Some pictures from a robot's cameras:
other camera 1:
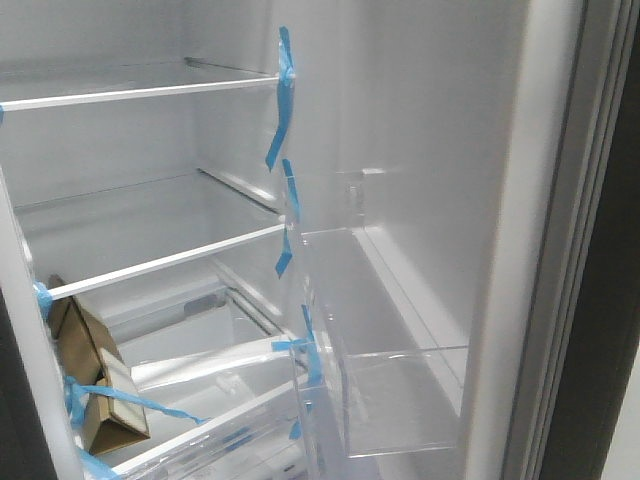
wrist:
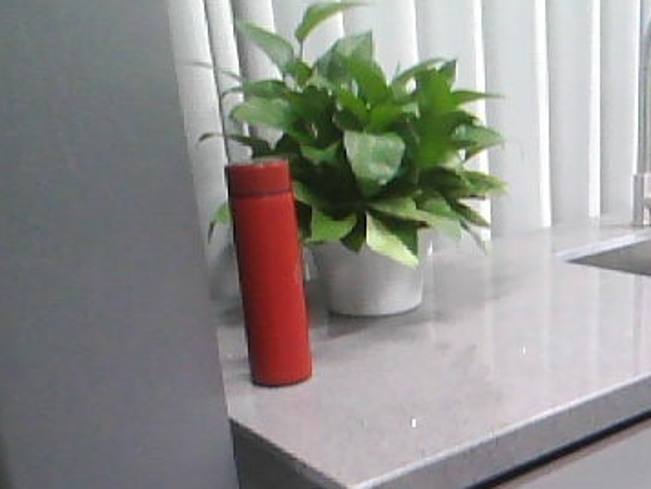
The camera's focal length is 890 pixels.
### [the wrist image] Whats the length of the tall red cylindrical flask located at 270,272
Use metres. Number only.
0.24

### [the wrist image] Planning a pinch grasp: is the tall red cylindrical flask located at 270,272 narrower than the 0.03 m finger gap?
No.

